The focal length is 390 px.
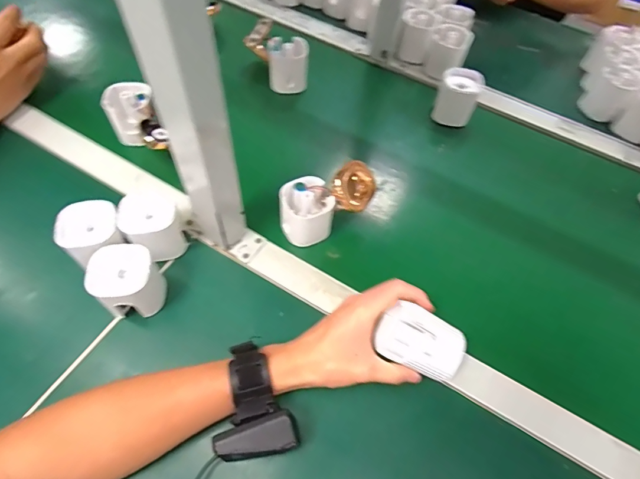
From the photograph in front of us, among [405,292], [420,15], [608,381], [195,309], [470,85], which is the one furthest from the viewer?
[420,15]

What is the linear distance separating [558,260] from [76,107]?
784 mm

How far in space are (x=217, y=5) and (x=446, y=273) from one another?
60.5 centimetres

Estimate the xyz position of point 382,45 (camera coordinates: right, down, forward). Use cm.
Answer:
(10.5, -32.9, 65.6)

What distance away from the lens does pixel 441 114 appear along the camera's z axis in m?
0.598

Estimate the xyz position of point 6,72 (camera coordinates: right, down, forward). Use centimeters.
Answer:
(-41.8, -22.2, 51.7)

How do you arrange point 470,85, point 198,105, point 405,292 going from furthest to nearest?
point 470,85 → point 405,292 → point 198,105

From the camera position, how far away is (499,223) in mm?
600

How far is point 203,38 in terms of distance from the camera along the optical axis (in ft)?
0.846

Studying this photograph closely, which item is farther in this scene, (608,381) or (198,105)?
(608,381)

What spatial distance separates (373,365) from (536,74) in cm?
63.9

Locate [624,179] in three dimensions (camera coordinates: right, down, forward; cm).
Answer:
(44.3, -8.7, 56.5)

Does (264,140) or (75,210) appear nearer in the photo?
(75,210)

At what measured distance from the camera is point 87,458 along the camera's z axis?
0.289m

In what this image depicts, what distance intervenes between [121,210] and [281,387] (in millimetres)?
241

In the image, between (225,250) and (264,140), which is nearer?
(225,250)

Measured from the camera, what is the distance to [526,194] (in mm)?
591

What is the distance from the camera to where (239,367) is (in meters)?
0.337

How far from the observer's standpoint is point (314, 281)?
450 millimetres

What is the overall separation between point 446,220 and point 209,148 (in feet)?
1.370

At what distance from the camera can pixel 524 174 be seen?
0.595 meters

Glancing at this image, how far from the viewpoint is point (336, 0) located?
71.9 centimetres

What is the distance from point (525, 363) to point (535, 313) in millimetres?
74
